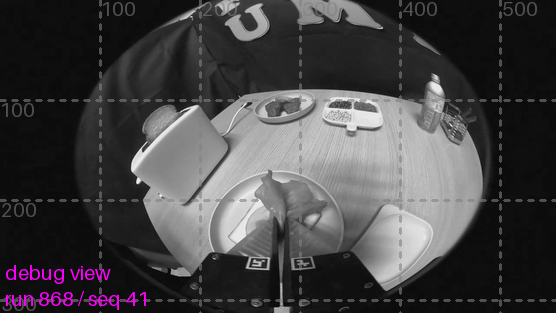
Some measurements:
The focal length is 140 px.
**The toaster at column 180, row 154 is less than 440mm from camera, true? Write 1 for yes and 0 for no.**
1

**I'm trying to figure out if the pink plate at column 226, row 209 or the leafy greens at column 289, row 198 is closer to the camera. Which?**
Weighing the pink plate at column 226, row 209 against the leafy greens at column 289, row 198 for camera distance, the nearer is the leafy greens.

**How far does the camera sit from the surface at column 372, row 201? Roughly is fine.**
In this image, the depth of the surface at column 372, row 201 is roughly 179mm.

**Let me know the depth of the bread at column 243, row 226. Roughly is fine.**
The bread at column 243, row 226 lies at roughly 179mm from the camera.

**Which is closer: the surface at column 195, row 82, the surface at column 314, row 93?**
Depth-wise, of the surface at column 195, row 82 and the surface at column 314, row 93, the nearer is the surface at column 314, row 93.

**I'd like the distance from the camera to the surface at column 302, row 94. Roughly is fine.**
The distance between the camera and the surface at column 302, row 94 comes out to 453mm.

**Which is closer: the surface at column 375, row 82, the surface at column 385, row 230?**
Depth-wise, of the surface at column 375, row 82 and the surface at column 385, row 230, the nearer is the surface at column 385, row 230.

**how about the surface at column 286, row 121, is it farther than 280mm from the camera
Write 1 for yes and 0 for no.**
1

